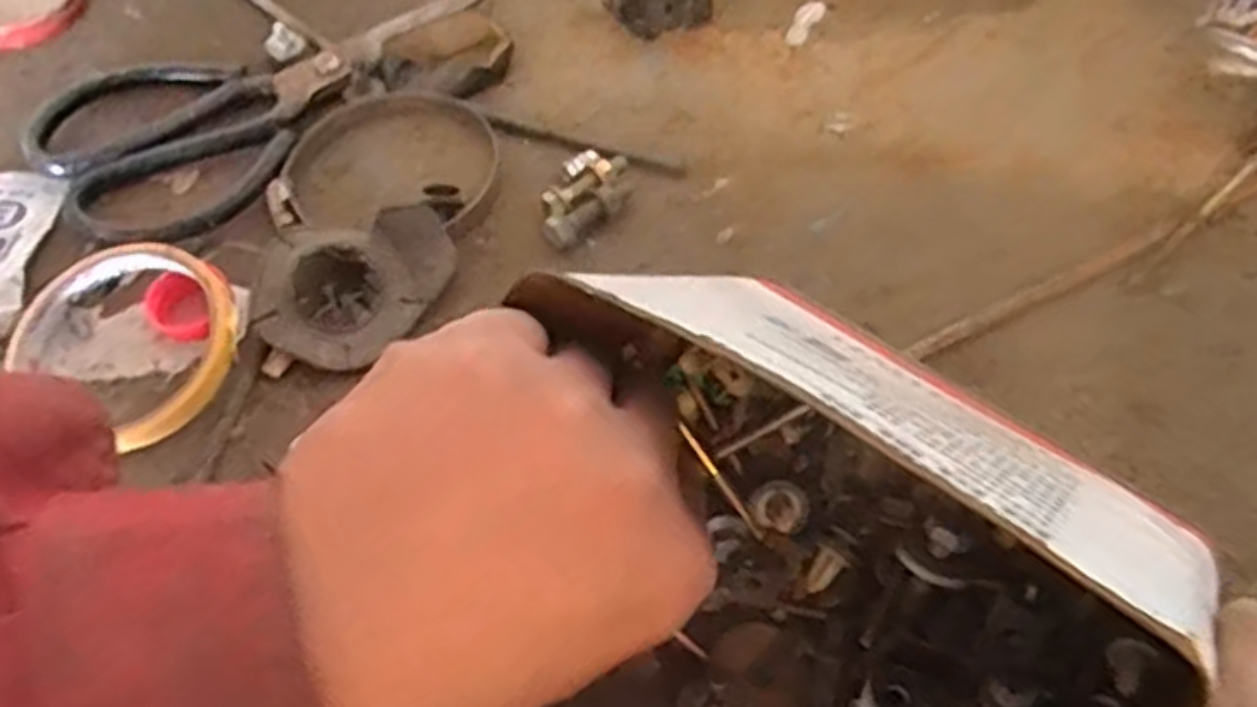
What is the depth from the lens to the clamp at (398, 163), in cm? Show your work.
Edges: (280, 171), (499, 178)
Physical span across the line of sight ≈ 9.6 cm
Apparent span = √((499 − 280)² + (178 − 171)²) = 219 px
Focal length ≈ 1000 px
Depth = focal length × physical span ÷ apparent span = 1000 × 9.6 ÷ 219 = 43.8 cm
